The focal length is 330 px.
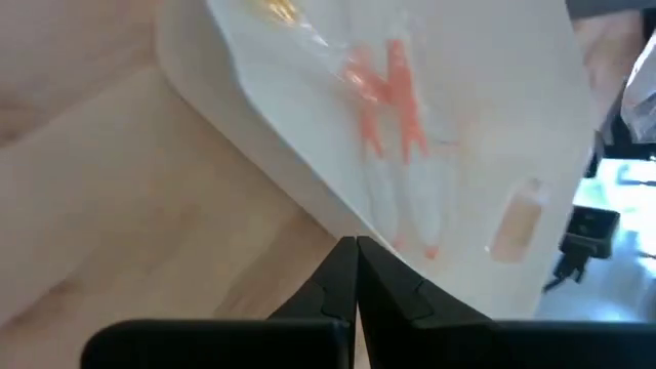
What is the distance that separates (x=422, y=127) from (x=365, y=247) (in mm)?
156

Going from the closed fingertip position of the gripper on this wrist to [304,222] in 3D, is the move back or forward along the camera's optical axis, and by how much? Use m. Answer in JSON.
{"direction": "forward", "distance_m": 0.066}

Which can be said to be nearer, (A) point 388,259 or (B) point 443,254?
(A) point 388,259

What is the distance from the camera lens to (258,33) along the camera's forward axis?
155 millimetres

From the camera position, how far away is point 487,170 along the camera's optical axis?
0.896ft

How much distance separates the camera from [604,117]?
455 mm

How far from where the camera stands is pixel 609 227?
1.065ft

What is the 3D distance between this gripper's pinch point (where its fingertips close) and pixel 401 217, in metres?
0.117

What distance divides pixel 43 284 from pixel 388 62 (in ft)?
0.652

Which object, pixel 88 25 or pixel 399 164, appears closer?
pixel 88 25

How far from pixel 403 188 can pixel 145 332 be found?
0.199m

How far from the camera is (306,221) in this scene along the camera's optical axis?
177 mm

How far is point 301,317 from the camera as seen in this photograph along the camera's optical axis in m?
0.058

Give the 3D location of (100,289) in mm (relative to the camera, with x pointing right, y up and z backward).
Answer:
(-86, -38, -124)

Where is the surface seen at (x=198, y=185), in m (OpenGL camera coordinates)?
(-0.057, 0.001, -0.142)

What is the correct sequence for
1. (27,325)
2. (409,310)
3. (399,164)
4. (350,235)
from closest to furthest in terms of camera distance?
1. (409,310)
2. (27,325)
3. (350,235)
4. (399,164)

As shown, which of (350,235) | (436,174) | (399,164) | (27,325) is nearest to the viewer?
(27,325)

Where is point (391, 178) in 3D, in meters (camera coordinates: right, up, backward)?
(0.039, 0.006, -0.214)

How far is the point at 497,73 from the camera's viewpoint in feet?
0.862

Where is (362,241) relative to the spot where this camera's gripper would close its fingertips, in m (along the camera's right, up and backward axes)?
(0.000, 0.003, 0.008)

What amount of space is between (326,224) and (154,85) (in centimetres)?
10.6

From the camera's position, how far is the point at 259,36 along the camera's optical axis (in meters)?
0.155

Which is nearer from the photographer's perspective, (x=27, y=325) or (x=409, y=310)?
(x=409, y=310)

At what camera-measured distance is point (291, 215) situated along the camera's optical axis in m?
0.170

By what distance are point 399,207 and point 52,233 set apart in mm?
176

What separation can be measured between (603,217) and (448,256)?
204 millimetres

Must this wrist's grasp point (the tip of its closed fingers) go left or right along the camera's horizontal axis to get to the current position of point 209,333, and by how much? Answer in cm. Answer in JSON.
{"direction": "left", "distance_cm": 2.2}
